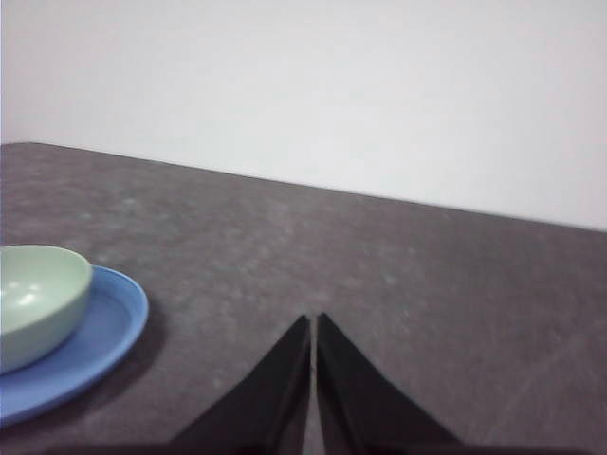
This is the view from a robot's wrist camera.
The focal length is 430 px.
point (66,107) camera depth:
852 mm
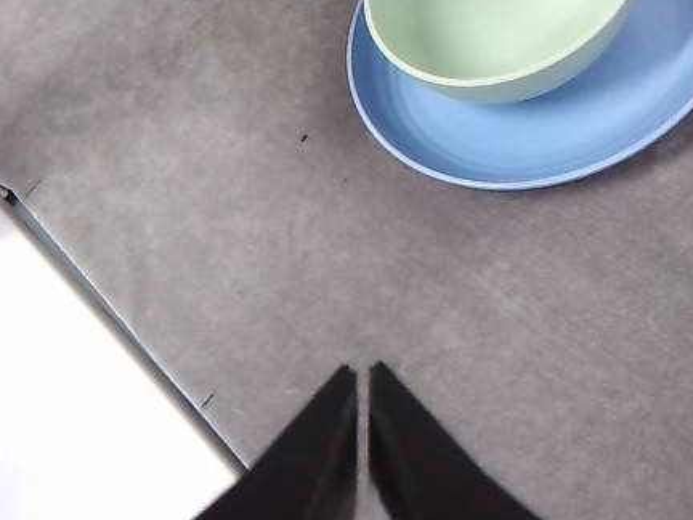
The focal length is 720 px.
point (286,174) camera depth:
426 mm
